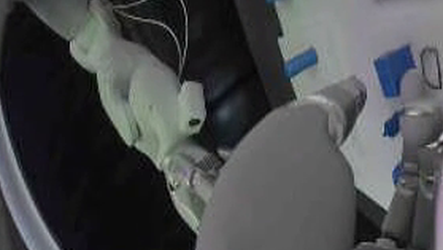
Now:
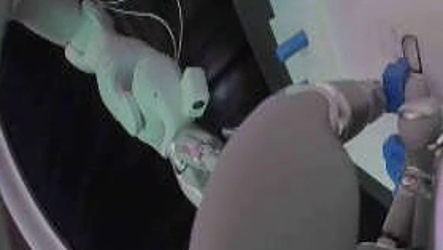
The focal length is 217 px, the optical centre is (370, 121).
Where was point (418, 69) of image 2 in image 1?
[438, 85]
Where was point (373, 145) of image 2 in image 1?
[384, 173]
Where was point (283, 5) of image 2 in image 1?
[293, 22]
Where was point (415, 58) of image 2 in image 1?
[435, 73]
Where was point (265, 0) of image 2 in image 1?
[275, 18]
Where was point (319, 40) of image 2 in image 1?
[330, 57]
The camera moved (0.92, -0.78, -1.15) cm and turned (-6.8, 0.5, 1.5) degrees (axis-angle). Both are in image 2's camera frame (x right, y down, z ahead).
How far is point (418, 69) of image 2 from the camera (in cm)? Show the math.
Match in image 1: (438, 85)
Lens distortion: too large to triangulate
Depth by eye: about 14.8 cm
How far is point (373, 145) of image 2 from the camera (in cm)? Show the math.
Match in image 1: (384, 173)
Lens distortion: too large to triangulate
Depth by eye: about 28.8 cm
